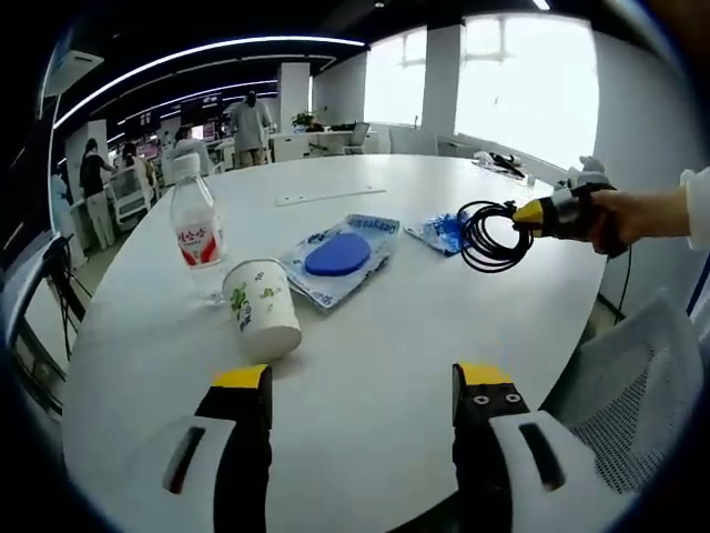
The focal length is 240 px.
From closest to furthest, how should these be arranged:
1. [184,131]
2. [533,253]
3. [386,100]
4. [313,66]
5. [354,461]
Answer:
[354,461] < [533,253] < [184,131] < [386,100] < [313,66]

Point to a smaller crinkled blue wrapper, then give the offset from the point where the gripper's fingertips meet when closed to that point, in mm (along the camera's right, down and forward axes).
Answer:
[439, 232], offset (139, -107, 270)

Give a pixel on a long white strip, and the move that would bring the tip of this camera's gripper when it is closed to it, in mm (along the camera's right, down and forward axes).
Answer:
[331,197], offset (-76, -219, 440)

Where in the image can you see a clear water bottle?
(196, 228)

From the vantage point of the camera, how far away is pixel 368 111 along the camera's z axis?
4.094 meters

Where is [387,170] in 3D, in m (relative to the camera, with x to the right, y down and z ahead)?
(0.097, -0.364, 0.853)

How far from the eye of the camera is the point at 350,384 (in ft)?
0.607

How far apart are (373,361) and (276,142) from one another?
3.268m

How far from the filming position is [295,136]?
2.848 m

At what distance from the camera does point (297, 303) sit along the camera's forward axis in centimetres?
26.3

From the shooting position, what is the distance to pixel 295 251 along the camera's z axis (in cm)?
33.0

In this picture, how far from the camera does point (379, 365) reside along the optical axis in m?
0.202

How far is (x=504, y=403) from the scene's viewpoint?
0.211 ft

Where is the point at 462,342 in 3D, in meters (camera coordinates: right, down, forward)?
(0.106, 0.083, 0.224)

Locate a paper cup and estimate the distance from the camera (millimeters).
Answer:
[262, 308], 180 millimeters

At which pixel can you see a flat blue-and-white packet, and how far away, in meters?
(340,257), 0.324 meters

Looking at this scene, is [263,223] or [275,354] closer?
[275,354]

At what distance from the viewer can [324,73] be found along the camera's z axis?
5.046 metres

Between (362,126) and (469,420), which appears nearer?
(469,420)

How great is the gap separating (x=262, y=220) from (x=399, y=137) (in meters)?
1.604

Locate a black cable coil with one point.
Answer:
(485, 238)

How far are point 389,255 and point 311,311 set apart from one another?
150 mm

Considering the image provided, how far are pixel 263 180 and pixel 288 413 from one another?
74.3cm
